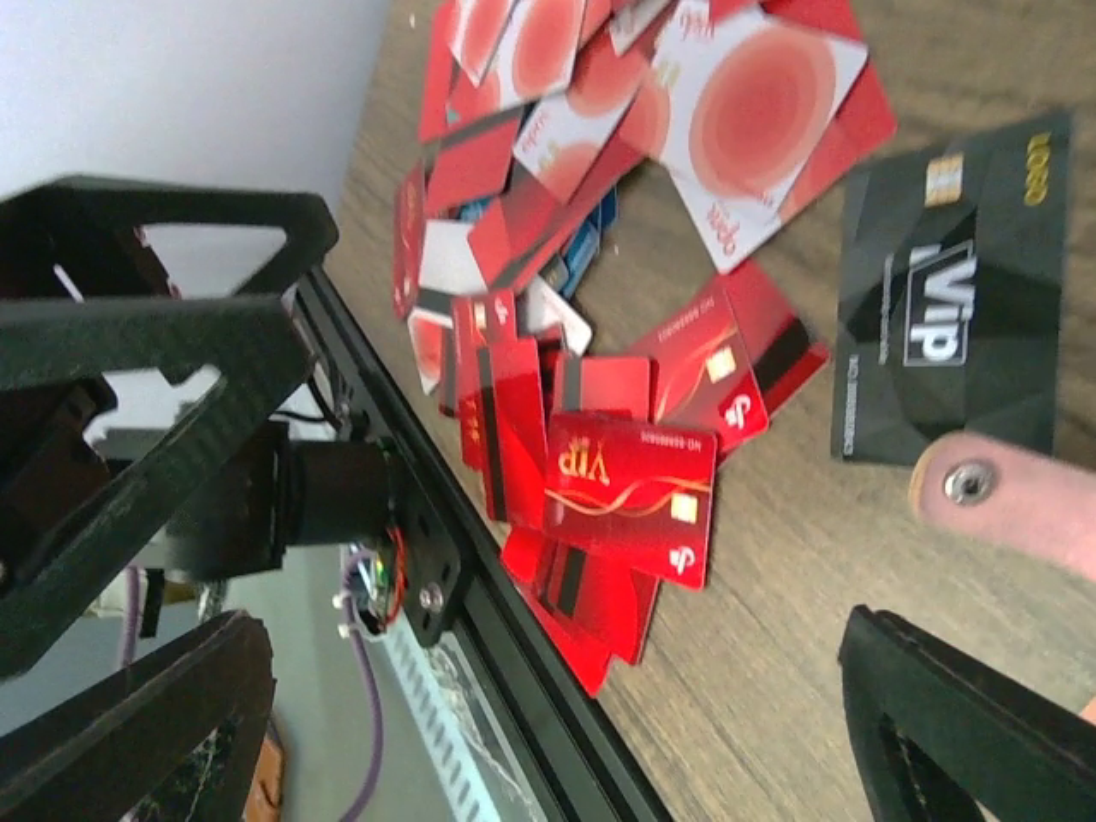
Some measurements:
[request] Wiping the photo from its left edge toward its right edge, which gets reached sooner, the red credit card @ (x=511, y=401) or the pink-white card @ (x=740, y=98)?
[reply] The red credit card.
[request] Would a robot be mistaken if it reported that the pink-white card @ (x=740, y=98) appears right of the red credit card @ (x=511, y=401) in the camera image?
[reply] No.
